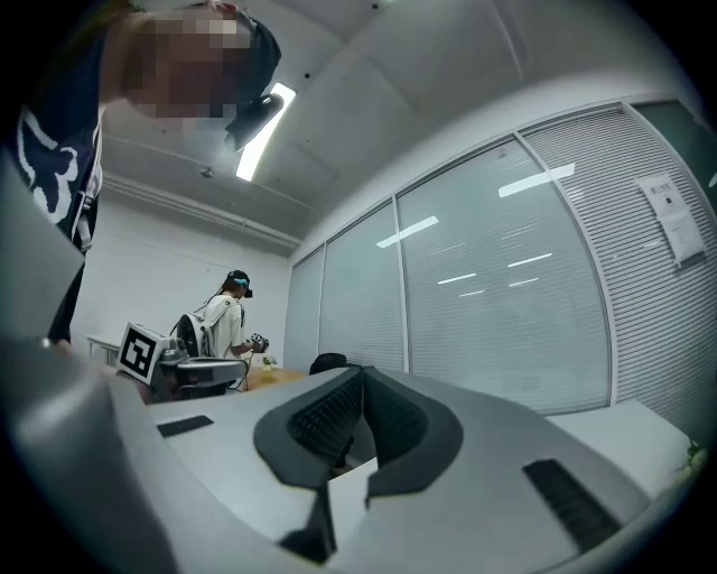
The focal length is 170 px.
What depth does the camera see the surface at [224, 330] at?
35.9 in
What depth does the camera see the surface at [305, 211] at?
115.4 in
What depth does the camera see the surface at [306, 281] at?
88.8 in
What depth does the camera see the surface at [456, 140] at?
40.1 in
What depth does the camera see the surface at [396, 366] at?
41.6 in
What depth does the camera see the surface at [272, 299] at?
100.1 in
